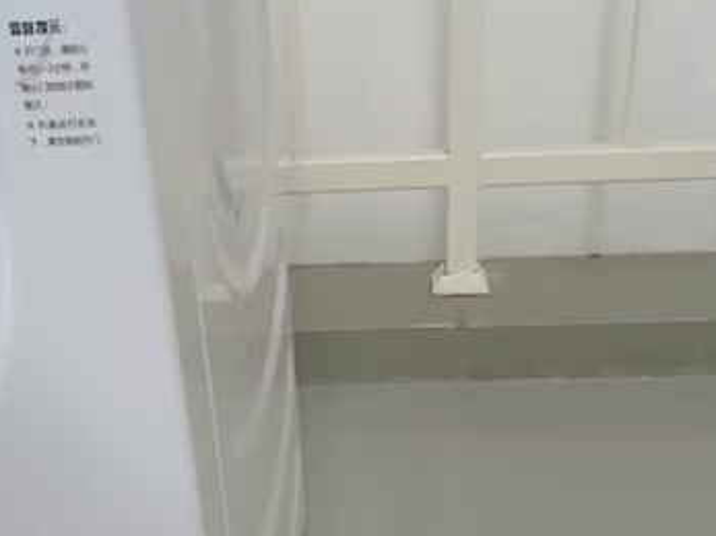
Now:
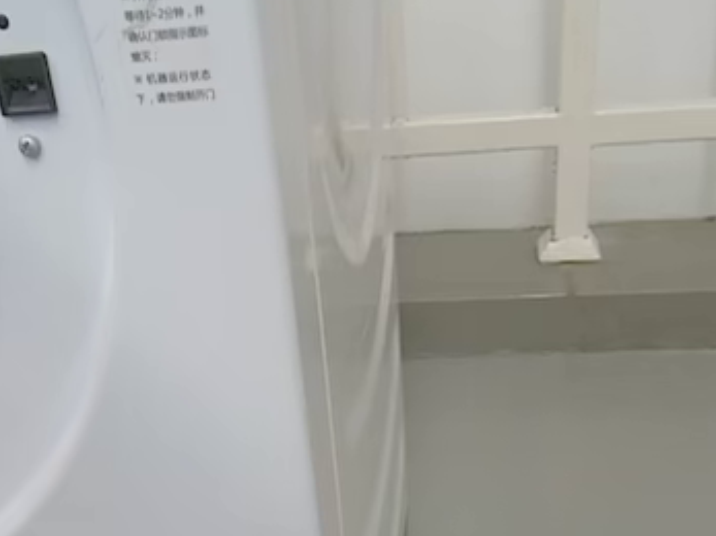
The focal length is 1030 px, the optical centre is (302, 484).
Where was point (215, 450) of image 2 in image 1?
[105, 461]
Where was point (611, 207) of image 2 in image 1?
[499, 244]
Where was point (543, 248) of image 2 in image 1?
[436, 281]
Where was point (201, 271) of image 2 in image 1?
[89, 296]
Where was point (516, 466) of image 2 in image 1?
[408, 486]
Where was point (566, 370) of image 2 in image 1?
[457, 395]
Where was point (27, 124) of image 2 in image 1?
out of view
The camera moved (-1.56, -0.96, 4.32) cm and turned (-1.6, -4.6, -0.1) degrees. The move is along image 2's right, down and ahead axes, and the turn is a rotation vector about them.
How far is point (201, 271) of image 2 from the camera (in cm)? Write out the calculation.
In image 1: (89, 296)
Lens distortion: small
Corrected for the turn = (89, 296) rotated by (1.6, 4.6, 0.1) degrees = (173, 269)
Shift in x = 173 − 201 = -28 px
Pixels from centre = 173 − 302 = -129 px
Depth = (focal length × move right − pixels from centre × move ahead) / shift = (1030 × (-1.56) − (-129) × 4.32) / (-28) = (-1606.8 − (-557.28)) / (-28) = -1049.52 / (-28) = 37.5 cm
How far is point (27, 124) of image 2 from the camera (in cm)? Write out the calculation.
In image 1: out of view, so can't triangulate
Estimated depth ≈ 38.0 cm
